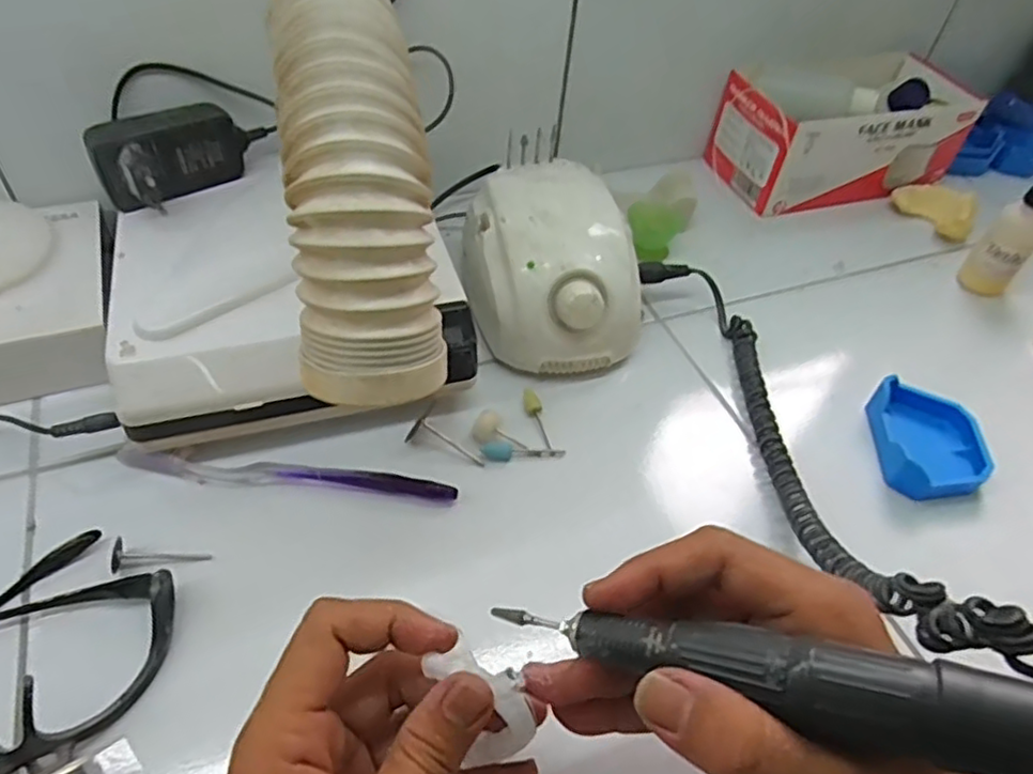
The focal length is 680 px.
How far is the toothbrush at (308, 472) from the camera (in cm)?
37.6
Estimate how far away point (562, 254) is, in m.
0.419
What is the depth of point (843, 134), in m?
0.575
